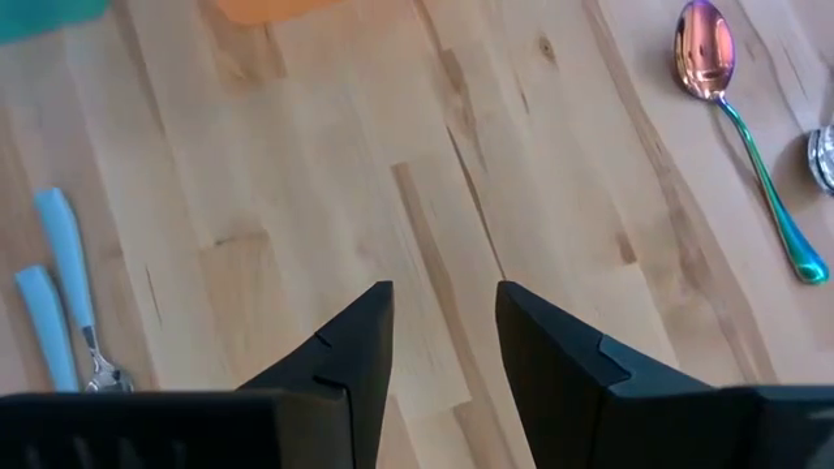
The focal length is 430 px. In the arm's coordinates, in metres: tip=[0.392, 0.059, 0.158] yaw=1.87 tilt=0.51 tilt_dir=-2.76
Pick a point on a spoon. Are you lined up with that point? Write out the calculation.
Spoon: pixel (705, 47)
Where the gripper would land: (445, 302)
Gap right in the picture ≈ 0.170 m
Gap up in the picture ≈ 0.165 m
Picture right, in the arm's axes = (cos(yaw), sin(yaw)) = (cos(1.87), sin(1.87)) = (-0.295, 0.956)
Picture up, in the arm's axes = (-sin(yaw), cos(yaw)) = (-0.956, -0.295)
Move = gap right * picture right + gap up * picture up = 0.170 * (-0.295, 0.956) + 0.165 * (-0.956, -0.295) = (-0.208, 0.114) m
Goal = tip + move = (0.392, 0.059) + (-0.208, 0.114) = (0.184, 0.173) m
Length of the move = sqrt((-0.208)^2 + 0.114^2) = 0.237 m
Lined up (within 0.02 m)? 0.237 >= 0.02, so no
